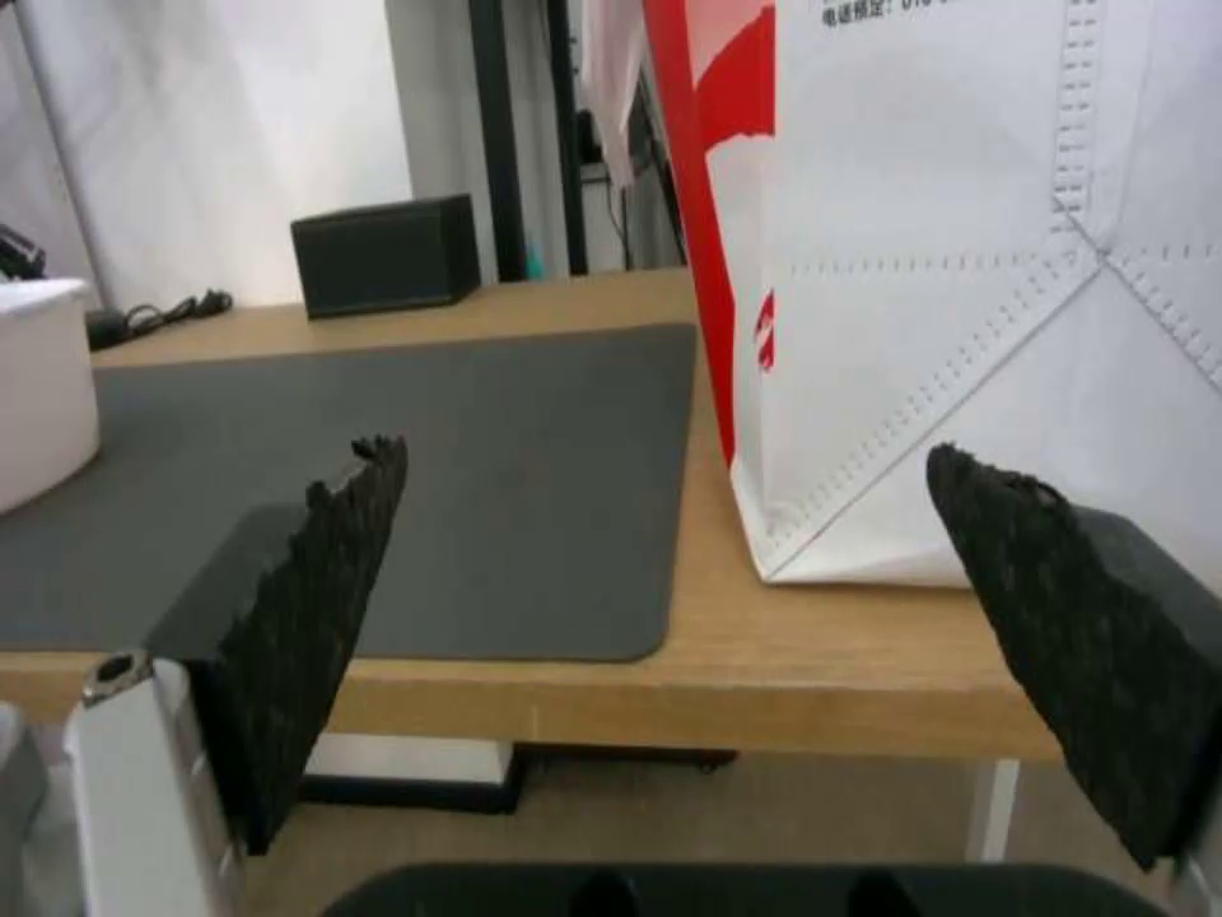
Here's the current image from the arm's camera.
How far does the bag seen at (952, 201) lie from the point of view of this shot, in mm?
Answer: Roughly 202 mm.
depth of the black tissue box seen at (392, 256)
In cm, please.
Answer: Looks like 78.2 cm.
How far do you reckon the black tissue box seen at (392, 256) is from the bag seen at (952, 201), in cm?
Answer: Straight line: 71.0 cm.
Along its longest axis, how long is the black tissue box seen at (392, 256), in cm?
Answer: I'd guess 22.7 cm.
